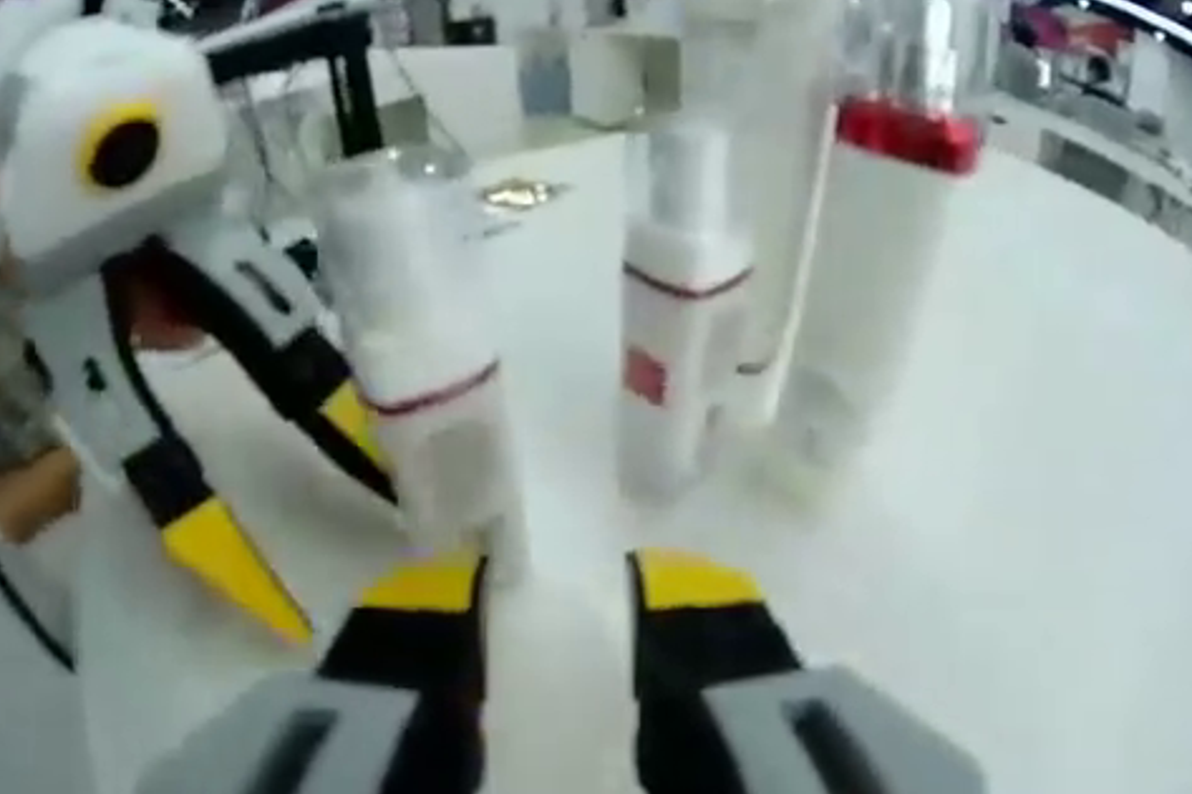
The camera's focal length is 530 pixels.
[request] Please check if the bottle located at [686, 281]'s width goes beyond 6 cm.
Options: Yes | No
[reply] No
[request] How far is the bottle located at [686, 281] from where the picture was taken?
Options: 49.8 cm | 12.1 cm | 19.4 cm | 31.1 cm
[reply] 12.1 cm
